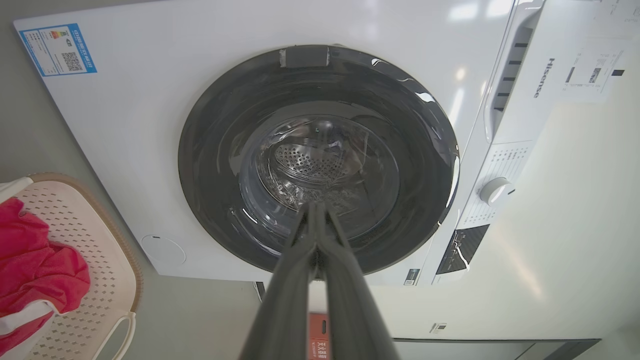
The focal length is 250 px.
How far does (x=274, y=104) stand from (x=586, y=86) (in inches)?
19.43

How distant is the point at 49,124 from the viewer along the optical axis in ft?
1.319

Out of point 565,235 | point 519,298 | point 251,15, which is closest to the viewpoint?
point 251,15

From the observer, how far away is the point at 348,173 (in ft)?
1.608

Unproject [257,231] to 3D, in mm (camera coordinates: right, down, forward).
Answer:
(-129, 124, 518)

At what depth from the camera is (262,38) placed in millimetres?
322

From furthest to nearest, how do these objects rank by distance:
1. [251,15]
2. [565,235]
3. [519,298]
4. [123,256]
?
1. [519,298]
2. [565,235]
3. [123,256]
4. [251,15]

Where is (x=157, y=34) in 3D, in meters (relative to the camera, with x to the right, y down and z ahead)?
(-0.222, -0.192, 0.328)

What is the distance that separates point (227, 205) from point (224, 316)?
0.837 metres

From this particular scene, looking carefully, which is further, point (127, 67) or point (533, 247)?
point (533, 247)

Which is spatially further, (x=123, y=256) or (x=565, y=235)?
(x=565, y=235)

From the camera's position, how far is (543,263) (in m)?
0.859

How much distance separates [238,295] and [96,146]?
3.205 feet

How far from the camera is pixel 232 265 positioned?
0.600 meters

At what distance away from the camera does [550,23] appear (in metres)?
0.299

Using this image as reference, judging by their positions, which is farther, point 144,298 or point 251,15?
point 144,298

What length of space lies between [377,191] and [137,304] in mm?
487

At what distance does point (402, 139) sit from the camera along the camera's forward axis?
1.283 ft

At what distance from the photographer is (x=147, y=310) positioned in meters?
0.631

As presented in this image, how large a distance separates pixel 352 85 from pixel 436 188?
236 millimetres

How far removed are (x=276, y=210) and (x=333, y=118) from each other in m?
0.245

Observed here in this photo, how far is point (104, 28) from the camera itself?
327 millimetres

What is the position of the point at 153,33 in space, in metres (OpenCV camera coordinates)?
(-0.228, -0.194, 0.328)
